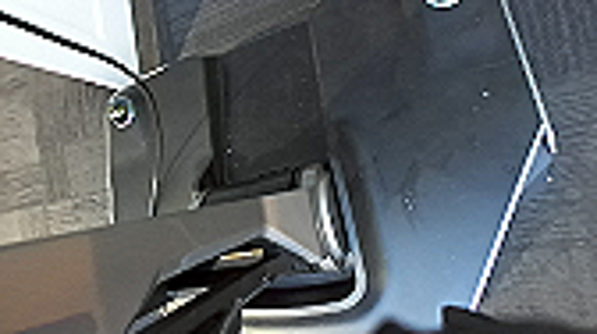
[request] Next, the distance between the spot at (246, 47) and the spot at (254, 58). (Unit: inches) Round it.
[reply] 1 inch
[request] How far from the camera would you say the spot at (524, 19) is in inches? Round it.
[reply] 15 inches
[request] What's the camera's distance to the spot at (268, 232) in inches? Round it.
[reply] 10 inches
